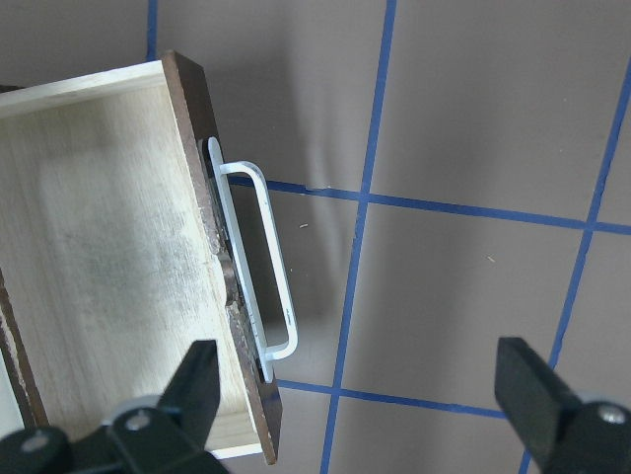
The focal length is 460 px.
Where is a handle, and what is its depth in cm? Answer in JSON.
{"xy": [281, 351], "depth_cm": 37.8}
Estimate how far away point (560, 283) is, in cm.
49.5
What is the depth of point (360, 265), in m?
0.51
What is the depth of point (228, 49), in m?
0.46
